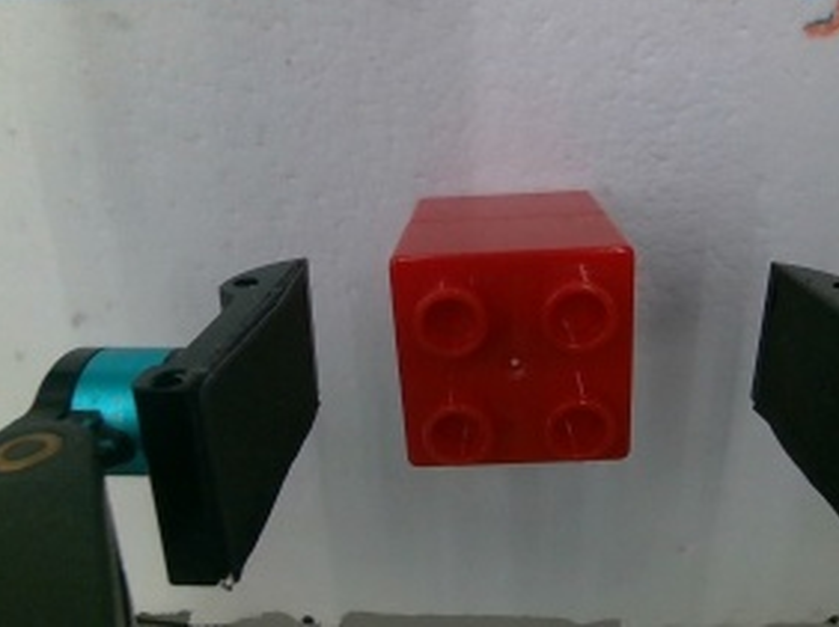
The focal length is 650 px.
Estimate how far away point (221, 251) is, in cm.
12.1
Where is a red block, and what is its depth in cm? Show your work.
Location: (513, 328)
Edges: (395, 334), (630, 323)
Apparent span = sqrt((630 - 395)**2 + (334 - 323)**2) = 235 px
Physical span ~ 3.0 cm
Depth = focal length * physical span / apparent span = 650 * 3.0 / 235 = 8.3 cm
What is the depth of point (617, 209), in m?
0.117
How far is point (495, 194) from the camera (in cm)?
11.6
